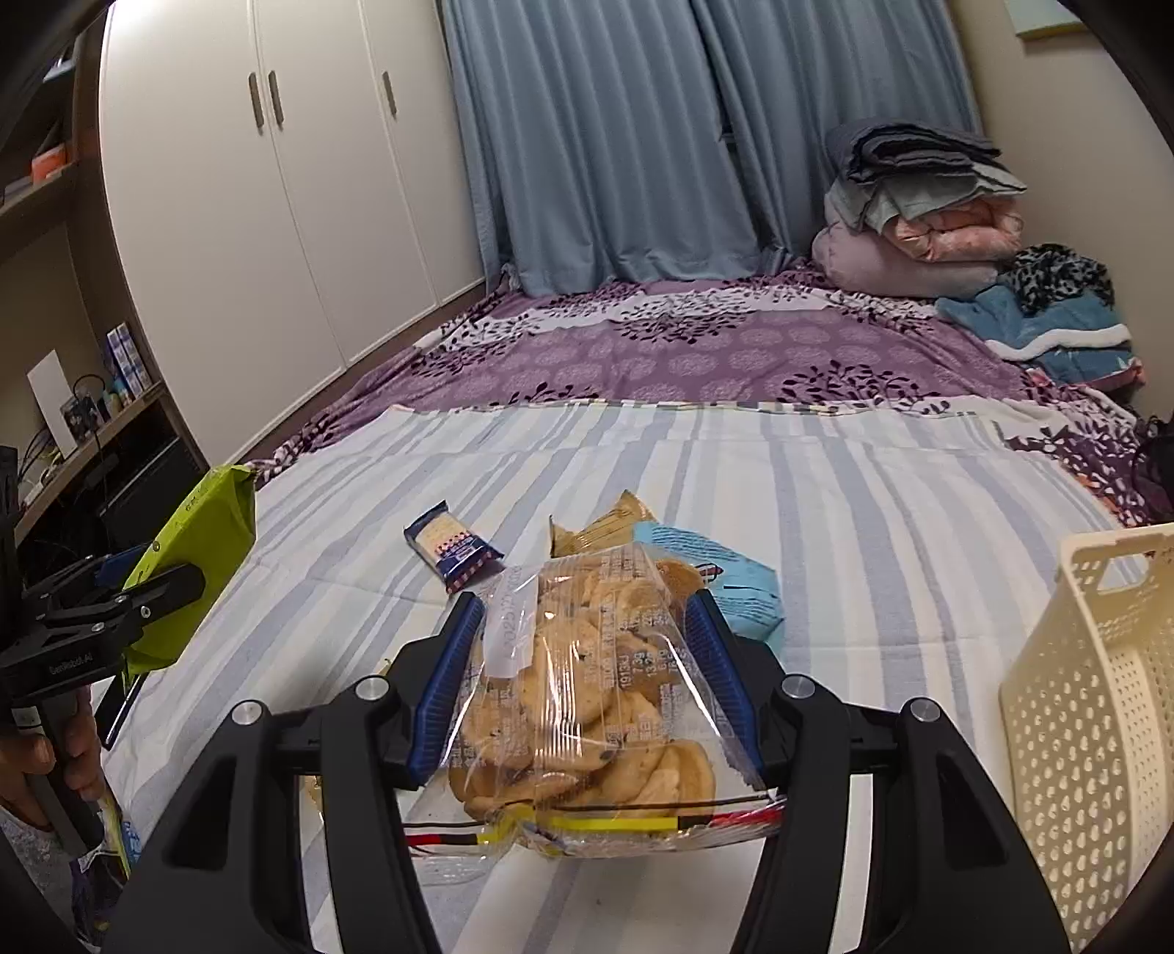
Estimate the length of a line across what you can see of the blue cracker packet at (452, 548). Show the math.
Physical span: about 4.8 cm
Opposite edges: (428, 568), (472, 533)
Apparent span = sqrt((472 - 428)^2 + (568 - 533)^2) = 56 px
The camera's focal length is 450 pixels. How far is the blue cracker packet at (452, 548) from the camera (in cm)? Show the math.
Depth = focal length * physical span / apparent span = 450 * 4.8 / 56 = 38.6 cm
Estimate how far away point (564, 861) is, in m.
0.165
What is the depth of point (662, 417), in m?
0.676
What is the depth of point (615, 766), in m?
0.074
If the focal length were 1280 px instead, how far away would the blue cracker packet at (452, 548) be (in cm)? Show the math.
Depth = focal length * physical span / apparent span = 1280 * 4.8 / 56 = 109.7 cm
